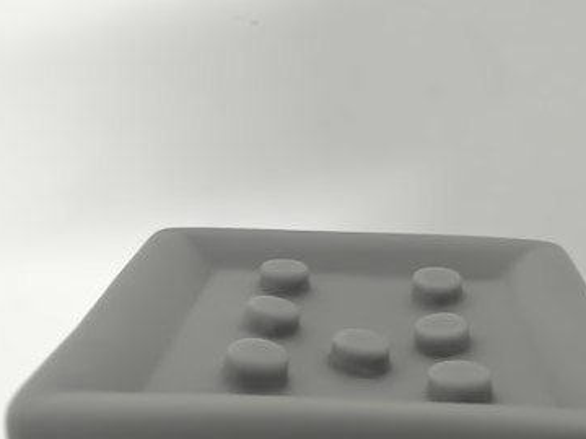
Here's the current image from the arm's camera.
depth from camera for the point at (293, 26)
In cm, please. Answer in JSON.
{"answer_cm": 18.7}
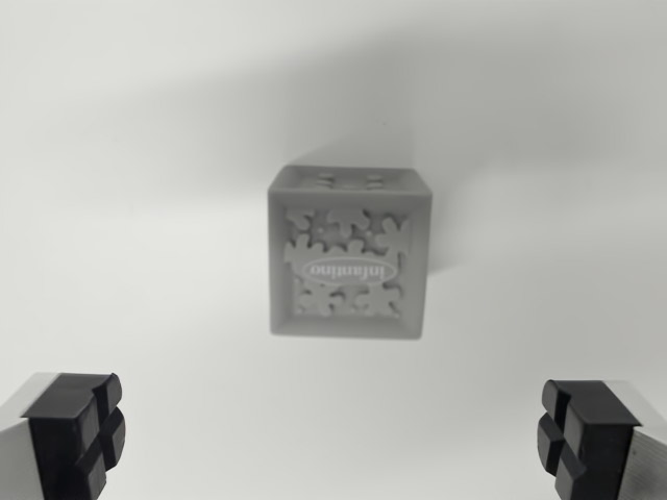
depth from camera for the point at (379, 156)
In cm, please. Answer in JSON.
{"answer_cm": 22.3}
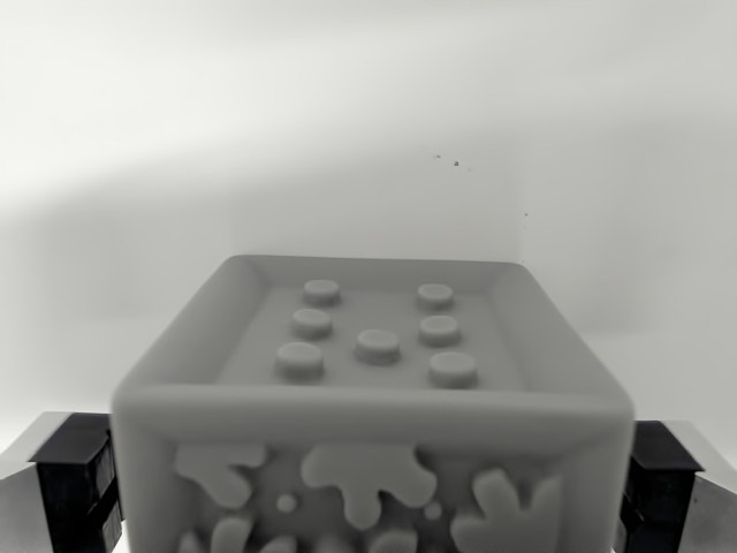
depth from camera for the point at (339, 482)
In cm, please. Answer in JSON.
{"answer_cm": 6.5}
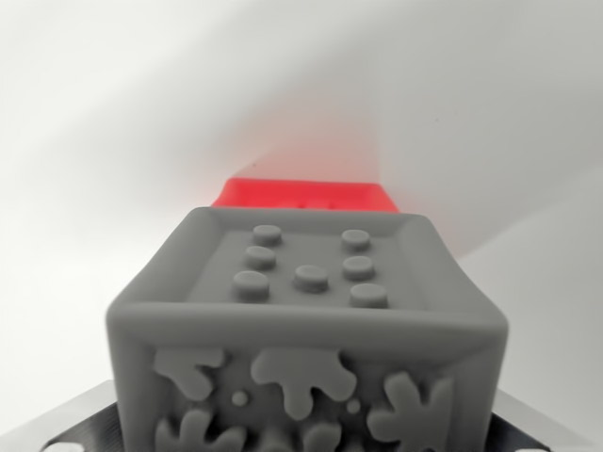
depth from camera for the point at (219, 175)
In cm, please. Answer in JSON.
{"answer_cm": 16.3}
